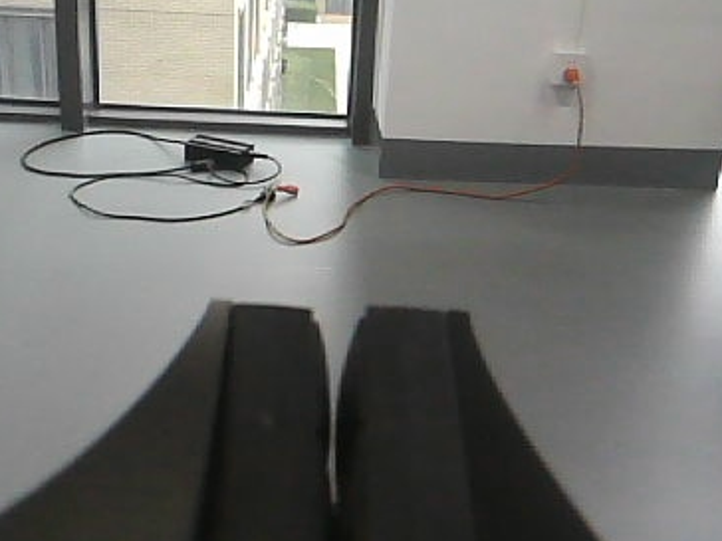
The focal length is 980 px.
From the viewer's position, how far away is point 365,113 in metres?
2.744

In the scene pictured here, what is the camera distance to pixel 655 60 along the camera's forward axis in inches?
98.30

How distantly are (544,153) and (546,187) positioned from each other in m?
0.093

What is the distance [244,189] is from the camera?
2.435 m

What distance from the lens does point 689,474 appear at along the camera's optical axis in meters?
1.585

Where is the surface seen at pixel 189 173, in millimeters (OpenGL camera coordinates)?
(-442, 250, -2505)

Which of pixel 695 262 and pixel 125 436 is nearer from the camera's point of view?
pixel 125 436

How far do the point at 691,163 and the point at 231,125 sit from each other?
1264 millimetres

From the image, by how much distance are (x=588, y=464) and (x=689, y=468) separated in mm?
155

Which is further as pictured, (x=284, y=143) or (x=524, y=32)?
(x=284, y=143)

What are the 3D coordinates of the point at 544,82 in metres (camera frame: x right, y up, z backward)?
(0.475, 0.485, -2.511)

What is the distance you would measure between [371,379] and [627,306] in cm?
200.7

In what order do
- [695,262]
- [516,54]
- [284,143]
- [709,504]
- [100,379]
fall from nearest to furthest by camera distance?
[709,504] < [100,379] < [695,262] < [516,54] < [284,143]

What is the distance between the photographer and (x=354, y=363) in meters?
0.112

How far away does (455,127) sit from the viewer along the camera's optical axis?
255.4 centimetres

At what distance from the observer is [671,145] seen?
8.517ft

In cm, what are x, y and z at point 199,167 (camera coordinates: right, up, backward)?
(-42.2, 26.9, -254.0)

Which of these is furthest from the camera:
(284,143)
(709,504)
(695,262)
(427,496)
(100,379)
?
(284,143)

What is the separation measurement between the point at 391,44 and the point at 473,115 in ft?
0.937

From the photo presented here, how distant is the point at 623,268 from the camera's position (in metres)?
2.186

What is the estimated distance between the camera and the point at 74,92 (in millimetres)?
2695

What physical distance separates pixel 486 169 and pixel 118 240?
3.281 ft

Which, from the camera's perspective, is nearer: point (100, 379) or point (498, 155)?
point (100, 379)
